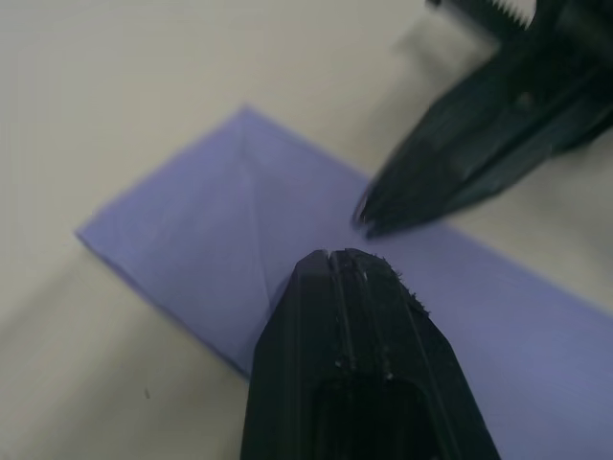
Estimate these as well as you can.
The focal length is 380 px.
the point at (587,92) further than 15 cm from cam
no
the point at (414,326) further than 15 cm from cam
no
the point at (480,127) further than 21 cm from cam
no
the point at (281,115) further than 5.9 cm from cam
yes
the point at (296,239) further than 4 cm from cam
yes
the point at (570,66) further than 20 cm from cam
no
